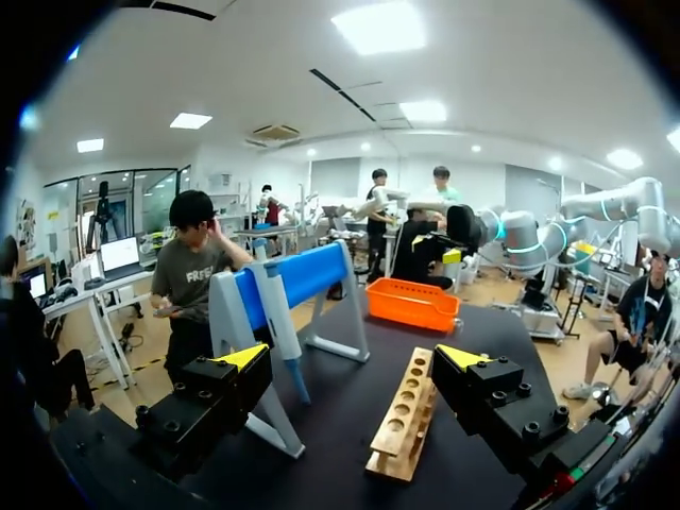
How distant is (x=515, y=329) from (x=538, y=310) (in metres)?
1.671

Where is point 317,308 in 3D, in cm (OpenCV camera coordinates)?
(-8.0, 10.0, 51.9)

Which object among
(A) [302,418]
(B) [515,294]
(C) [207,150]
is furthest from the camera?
(C) [207,150]

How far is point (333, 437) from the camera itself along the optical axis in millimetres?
287

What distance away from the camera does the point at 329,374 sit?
1.452ft

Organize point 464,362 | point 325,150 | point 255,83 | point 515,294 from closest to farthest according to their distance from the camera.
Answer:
point 464,362, point 255,83, point 515,294, point 325,150

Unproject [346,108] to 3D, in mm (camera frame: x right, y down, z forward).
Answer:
(-62, -2293, 2712)

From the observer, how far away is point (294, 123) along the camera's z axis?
3.228 m

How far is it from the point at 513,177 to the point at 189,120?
6.460 metres

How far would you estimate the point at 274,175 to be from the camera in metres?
5.251

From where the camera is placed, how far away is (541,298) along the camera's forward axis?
162.0 centimetres

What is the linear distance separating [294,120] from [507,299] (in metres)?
4.386

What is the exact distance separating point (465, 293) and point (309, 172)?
212.74 inches

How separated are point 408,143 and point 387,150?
705mm

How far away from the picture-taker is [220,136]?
3257 millimetres

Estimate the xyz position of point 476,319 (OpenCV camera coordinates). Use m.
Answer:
(0.436, 0.185, 0.685)

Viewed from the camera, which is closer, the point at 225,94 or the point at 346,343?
the point at 346,343

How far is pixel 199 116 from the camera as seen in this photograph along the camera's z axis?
2.189 m

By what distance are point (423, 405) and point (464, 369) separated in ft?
0.961

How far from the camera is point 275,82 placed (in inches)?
72.08

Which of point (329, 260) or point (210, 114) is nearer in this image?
point (329, 260)

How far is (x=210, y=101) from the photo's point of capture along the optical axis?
190.7cm

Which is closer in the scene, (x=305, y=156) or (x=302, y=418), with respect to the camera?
(x=302, y=418)
